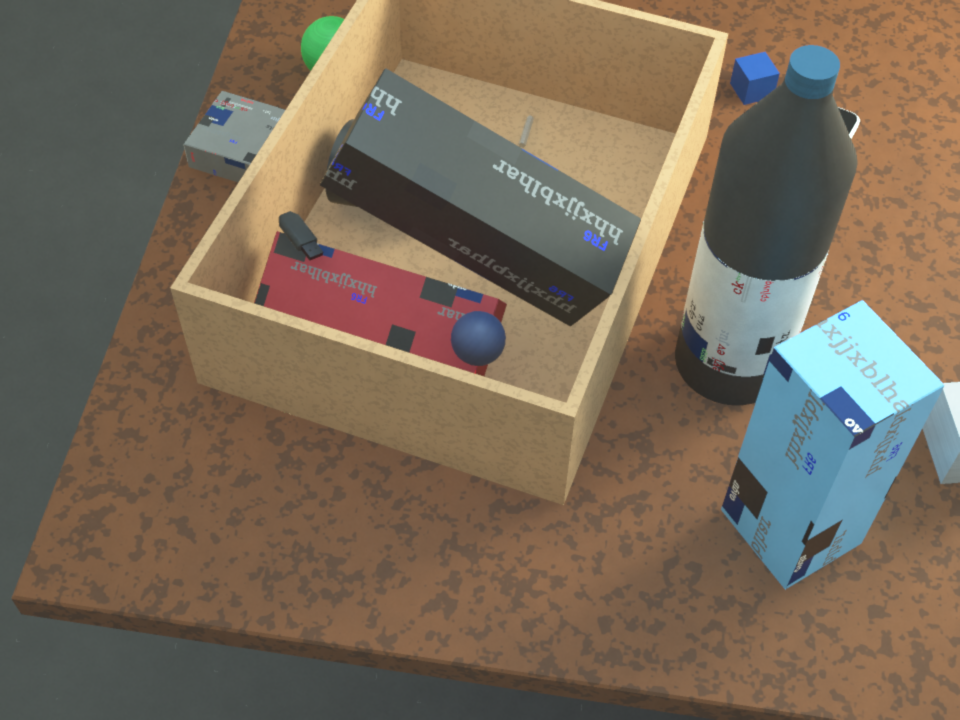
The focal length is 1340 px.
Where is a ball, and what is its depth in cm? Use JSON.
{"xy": [478, 338], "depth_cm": 95.0}
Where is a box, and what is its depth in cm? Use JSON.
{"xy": [481, 200], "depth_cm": 93.0}
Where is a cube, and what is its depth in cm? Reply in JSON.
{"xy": [754, 77], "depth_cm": 120.3}
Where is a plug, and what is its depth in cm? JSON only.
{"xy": [300, 235], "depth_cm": 100.8}
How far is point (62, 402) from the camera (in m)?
1.757
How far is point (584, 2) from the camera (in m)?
1.123
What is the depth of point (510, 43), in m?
1.186
